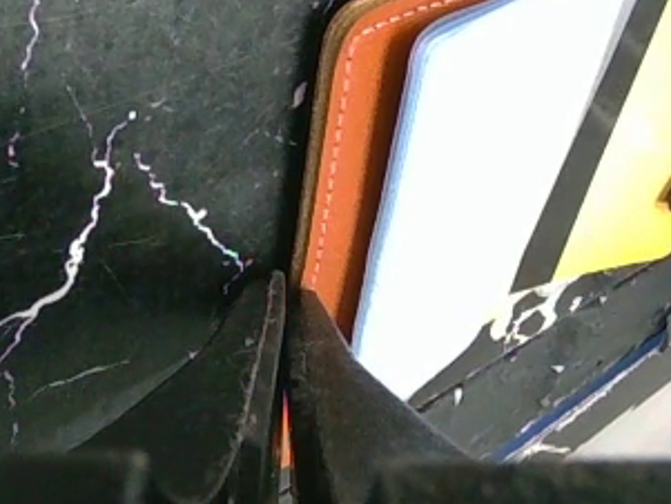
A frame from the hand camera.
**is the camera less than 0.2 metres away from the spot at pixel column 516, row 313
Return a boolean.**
false

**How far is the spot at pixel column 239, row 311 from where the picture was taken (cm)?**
12.8 centimetres

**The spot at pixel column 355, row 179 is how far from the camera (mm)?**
138 millimetres

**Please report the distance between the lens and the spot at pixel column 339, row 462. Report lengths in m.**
0.077 metres

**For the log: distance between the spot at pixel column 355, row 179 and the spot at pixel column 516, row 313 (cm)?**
12.0 centimetres

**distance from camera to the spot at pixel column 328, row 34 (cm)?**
11.8 centimetres

